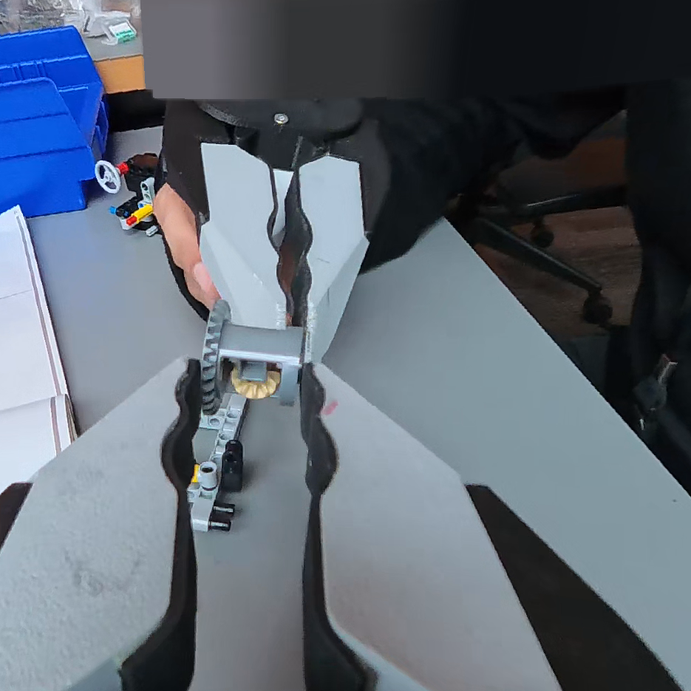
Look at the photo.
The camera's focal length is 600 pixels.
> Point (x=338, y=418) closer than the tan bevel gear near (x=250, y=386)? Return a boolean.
true
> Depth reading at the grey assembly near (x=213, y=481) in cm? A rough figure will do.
23 cm
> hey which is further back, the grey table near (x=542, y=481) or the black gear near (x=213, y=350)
the grey table
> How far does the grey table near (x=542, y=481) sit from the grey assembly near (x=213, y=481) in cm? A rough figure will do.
14 cm
